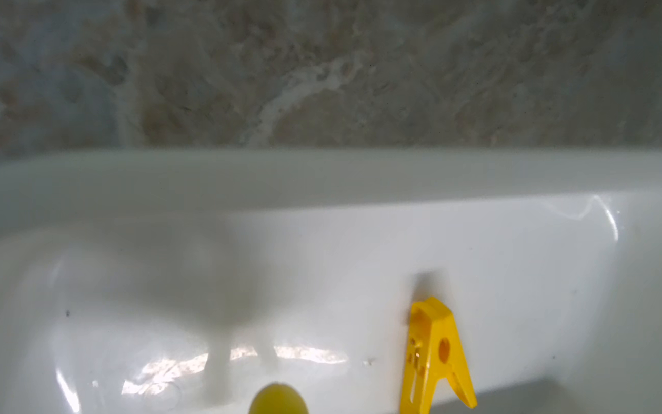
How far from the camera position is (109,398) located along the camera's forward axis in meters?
0.099

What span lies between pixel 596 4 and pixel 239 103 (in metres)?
0.127

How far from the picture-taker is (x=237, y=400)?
4.68 inches

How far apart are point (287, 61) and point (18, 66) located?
0.220ft

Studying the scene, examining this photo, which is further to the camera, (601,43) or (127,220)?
(601,43)

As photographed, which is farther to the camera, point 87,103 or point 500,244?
point 500,244

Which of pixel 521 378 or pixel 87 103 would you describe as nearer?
pixel 87 103

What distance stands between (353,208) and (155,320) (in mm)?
72

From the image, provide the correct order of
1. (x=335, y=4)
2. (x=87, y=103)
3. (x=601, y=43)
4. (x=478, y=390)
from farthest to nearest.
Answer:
(x=478, y=390), (x=601, y=43), (x=335, y=4), (x=87, y=103)

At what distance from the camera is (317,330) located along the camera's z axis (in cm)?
12.5

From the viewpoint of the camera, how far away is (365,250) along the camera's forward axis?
0.405 ft

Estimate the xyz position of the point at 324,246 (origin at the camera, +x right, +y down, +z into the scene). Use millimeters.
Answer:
(-3, 13, 117)

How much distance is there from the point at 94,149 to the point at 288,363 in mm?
93

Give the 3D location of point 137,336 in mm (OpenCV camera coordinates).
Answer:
(-61, 38, 98)

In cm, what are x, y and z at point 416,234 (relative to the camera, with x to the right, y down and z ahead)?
(3.0, 1.0, 13.0)

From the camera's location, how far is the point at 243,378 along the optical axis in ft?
0.386

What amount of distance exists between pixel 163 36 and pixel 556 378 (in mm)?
223

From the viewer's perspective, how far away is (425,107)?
0.400 ft

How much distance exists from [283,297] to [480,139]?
86 mm

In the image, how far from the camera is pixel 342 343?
131 millimetres

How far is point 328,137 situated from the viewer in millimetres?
110

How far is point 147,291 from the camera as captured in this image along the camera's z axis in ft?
0.314

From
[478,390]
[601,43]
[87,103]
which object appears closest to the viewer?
[87,103]
